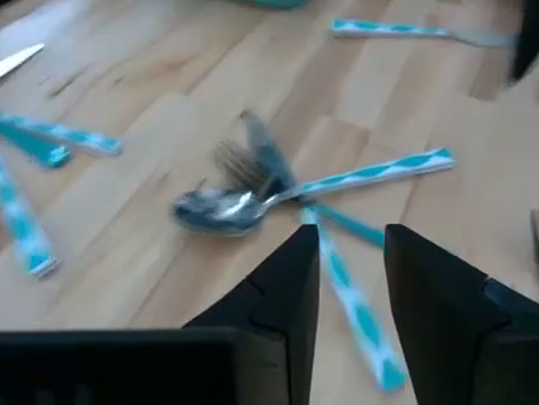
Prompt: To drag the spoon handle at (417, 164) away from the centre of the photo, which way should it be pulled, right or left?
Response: right

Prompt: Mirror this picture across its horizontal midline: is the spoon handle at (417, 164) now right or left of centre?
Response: right

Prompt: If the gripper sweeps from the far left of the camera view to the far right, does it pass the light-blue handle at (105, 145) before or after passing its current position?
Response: before

